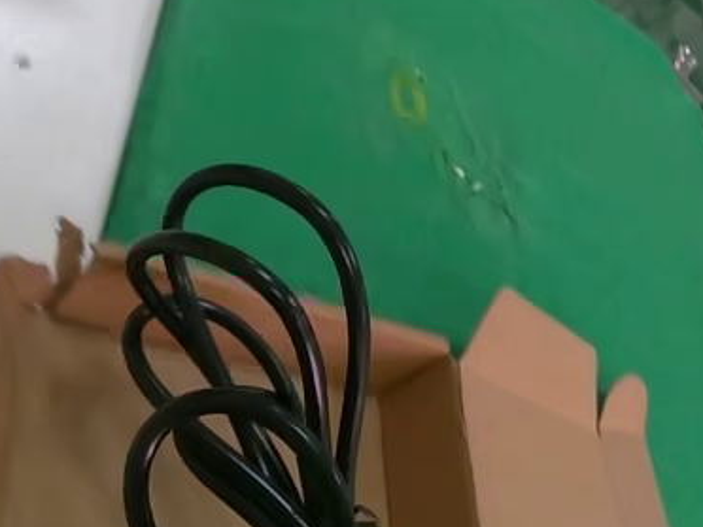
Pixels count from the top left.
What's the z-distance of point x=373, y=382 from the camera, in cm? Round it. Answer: 37
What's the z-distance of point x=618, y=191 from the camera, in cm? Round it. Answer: 64
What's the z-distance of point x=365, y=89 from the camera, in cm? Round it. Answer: 49
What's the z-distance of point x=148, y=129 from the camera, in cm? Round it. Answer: 37
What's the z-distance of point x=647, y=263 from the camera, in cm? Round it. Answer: 61
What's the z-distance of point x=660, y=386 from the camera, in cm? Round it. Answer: 55
